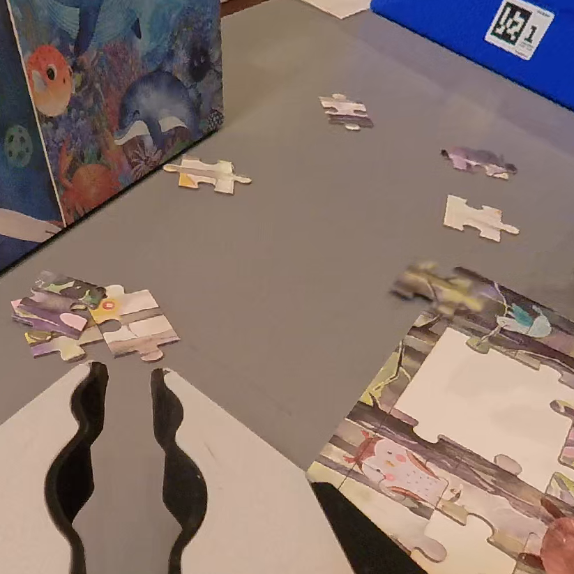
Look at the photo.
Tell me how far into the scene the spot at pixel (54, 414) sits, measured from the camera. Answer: 101 mm
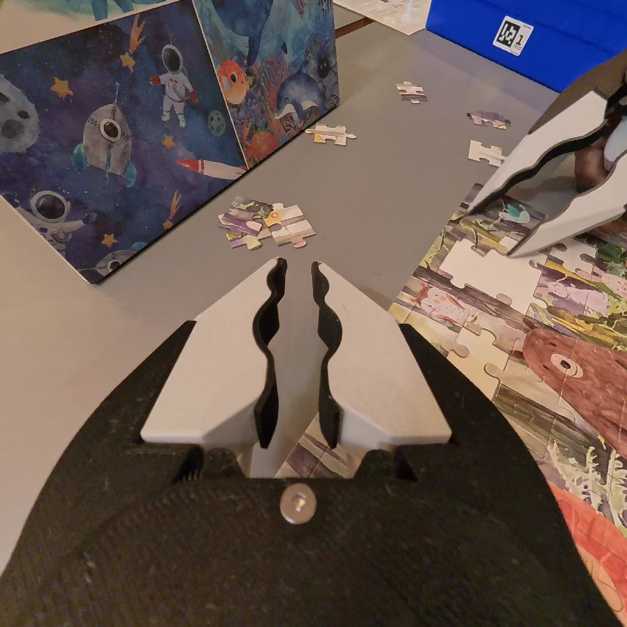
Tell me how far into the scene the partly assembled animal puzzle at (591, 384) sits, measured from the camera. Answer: 192 mm
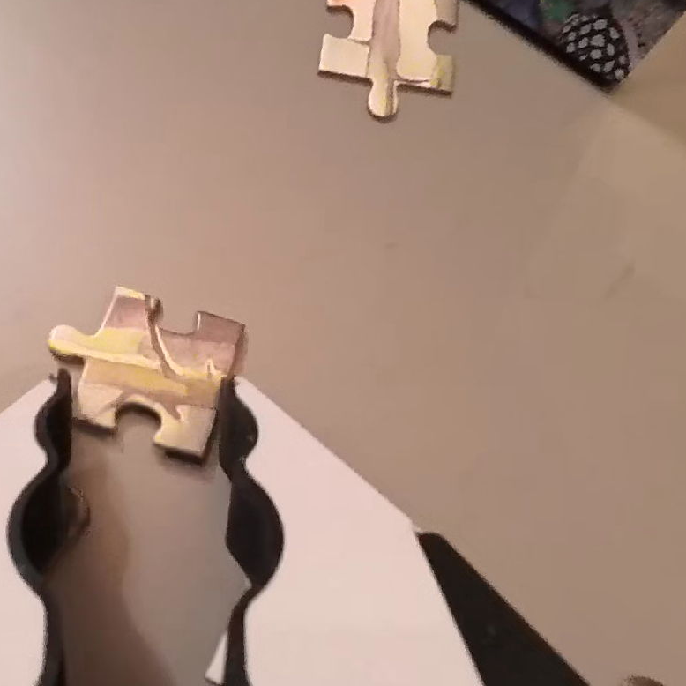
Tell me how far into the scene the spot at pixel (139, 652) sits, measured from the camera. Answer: 132 mm
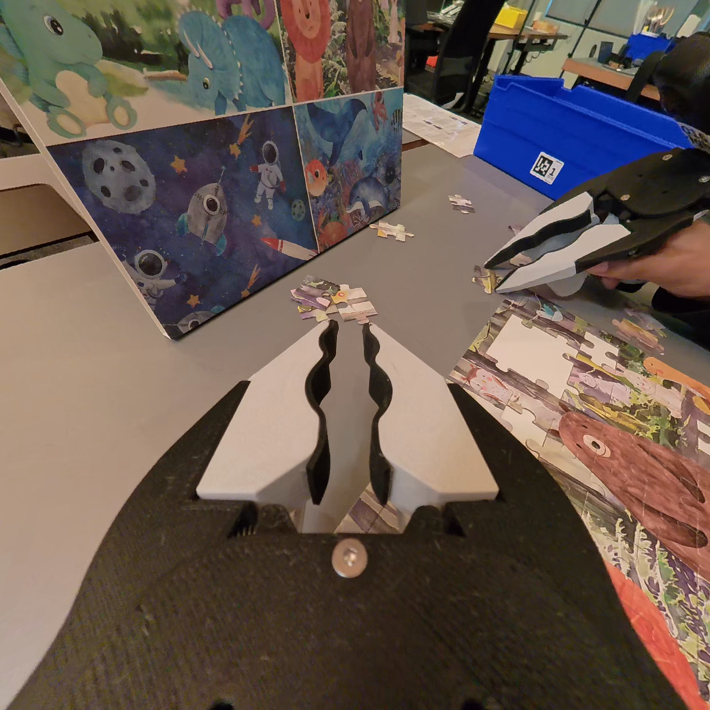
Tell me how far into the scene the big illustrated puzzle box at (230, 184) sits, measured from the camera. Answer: 196 mm
